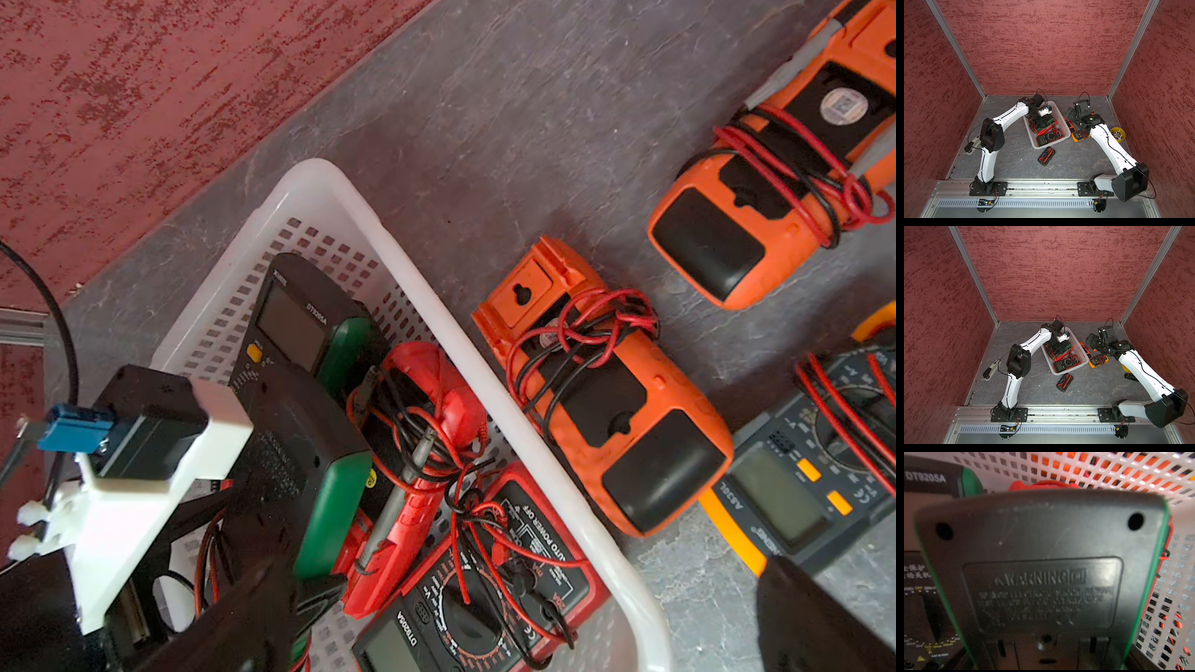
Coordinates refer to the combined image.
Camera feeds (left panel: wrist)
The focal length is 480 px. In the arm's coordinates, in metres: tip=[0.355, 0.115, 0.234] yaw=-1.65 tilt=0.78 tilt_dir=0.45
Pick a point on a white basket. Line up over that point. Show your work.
White basket: pixel (626, 606)
Going straight down, the gripper lands at: (667, 484)
Offset right in the image ≈ -0.008 m
Offset up in the image ≈ -0.039 m
Image right, in the arm's axes = (cos(yaw), sin(yaw)) = (cos(-1.65), sin(-1.65)) = (-0.079, -0.997)
Image up, in the arm's axes = (-sin(yaw), cos(yaw)) = (0.997, -0.079)
Move = offset right × image right + offset up × image up = -0.008 × (-0.079, -0.997) + (-0.039) × (0.997, -0.079) = (-0.038, 0.011) m
Goal = tip + move = (0.355, 0.115) + (-0.038, 0.011) = (0.317, 0.126) m
Length of the move = √((-0.038)² + 0.011²) = 0.040 m
Lined up before moving (within 0.02 m)? 0.040 ≥ 0.02, so no
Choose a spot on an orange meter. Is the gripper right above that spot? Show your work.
Orange meter: pixel (610, 408)
Going straight down, the gripper lands at: (667, 484)
Offset right in the image ≈ -0.028 m
Offset up in the image ≈ 0.035 m
Image right, in the arm's axes = (cos(yaw), sin(yaw)) = (cos(-1.65), sin(-1.65)) = (-0.079, -0.997)
Image up, in the arm's axes = (-sin(yaw), cos(yaw)) = (0.997, -0.079)
Move = offset right × image right + offset up × image up = -0.028 × (-0.079, -0.997) + 0.035 × (0.997, -0.079) = (0.037, 0.025) m
Goal = tip + move = (0.355, 0.115) + (0.037, 0.025) = (0.392, 0.140) m
Length of the move = √(0.037² + 0.025²) = 0.045 m
Lined up (within 0.02 m)? 0.045 ≥ 0.02, so no
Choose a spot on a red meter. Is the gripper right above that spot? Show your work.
Red meter: pixel (471, 622)
Going straight down, the gripper lands at: (667, 484)
Offset right in the image ≈ -0.115 m
Offset up in the image ≈ -0.080 m
Image right, in the arm's axes = (cos(yaw), sin(yaw)) = (cos(-1.65), sin(-1.65)) = (-0.079, -0.997)
Image up, in the arm's axes = (-sin(yaw), cos(yaw)) = (0.997, -0.079)
Move = offset right × image right + offset up × image up = -0.115 × (-0.079, -0.997) + (-0.080) × (0.997, -0.079) = (-0.071, 0.121) m
Goal = tip + move = (0.355, 0.115) + (-0.071, 0.121) = (0.284, 0.236) m
Length of the move = √((-0.071)² + 0.121²) = 0.140 m
Lined up (within 0.02 m)? 0.140 ≥ 0.02, so no
